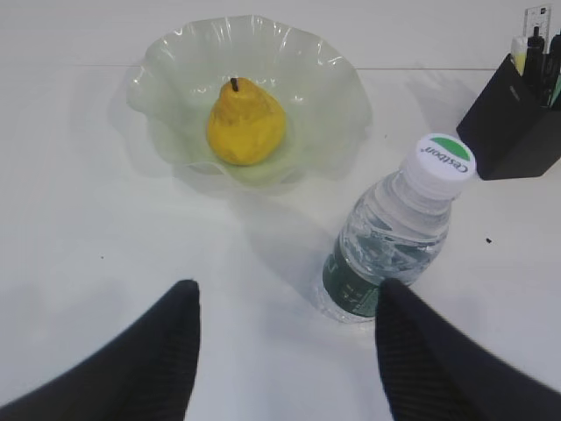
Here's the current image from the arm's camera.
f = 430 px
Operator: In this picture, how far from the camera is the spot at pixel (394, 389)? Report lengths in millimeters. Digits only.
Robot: 104
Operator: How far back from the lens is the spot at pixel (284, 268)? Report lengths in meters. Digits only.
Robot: 0.360
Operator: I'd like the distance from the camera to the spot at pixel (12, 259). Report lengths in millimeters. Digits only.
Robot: 332
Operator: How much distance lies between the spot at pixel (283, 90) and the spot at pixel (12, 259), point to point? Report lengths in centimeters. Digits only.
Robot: 29.3
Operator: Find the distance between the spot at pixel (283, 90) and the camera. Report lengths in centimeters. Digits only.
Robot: 46.3
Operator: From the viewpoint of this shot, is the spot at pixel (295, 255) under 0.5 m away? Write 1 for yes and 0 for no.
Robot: 1
